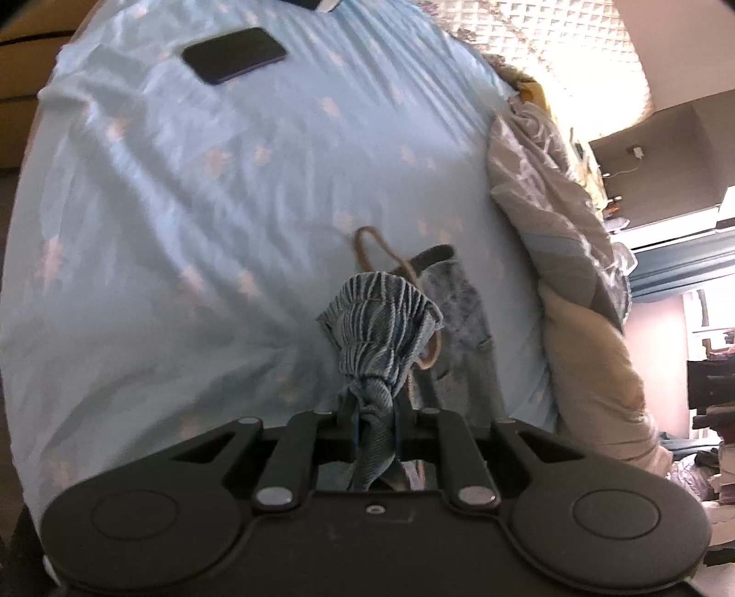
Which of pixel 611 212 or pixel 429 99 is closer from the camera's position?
pixel 429 99

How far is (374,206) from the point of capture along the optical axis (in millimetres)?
400

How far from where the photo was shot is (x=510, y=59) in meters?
0.764

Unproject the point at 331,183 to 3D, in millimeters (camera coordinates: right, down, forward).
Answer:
(-51, -144, 364)

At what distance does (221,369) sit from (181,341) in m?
0.041

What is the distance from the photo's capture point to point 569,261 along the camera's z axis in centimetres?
51.2

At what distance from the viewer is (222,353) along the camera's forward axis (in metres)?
0.263

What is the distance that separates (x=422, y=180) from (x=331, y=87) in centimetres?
18.8

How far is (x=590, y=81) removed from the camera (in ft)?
2.669

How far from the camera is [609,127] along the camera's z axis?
3.606 ft

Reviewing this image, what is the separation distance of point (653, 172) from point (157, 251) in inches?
79.34

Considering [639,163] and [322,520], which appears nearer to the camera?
[322,520]

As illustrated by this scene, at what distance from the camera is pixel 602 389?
51.1 cm

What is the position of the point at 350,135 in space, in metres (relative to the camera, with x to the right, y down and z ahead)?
(-0.034, -0.225, 0.394)

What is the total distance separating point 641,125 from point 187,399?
1869mm

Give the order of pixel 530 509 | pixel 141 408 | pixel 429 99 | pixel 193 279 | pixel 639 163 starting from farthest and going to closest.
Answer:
pixel 639 163
pixel 429 99
pixel 193 279
pixel 141 408
pixel 530 509

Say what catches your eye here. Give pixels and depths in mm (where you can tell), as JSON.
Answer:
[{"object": "bunched waistband", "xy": [381, 322]}, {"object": "light blue bedsheet", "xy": [207, 207], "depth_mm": 270}, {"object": "black phone", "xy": [234, 53], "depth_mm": 294}, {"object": "tan drawstring", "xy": [358, 250], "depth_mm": 374}]

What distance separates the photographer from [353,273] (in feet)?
1.192
